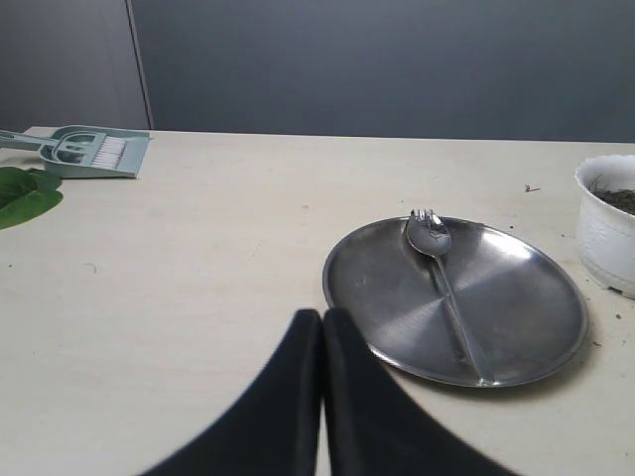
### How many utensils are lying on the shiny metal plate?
There is one utensil on the plate.

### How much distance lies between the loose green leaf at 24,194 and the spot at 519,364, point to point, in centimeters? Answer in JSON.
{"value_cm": 50.1}

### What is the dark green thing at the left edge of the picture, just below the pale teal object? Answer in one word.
Leaf

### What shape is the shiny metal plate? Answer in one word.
Round

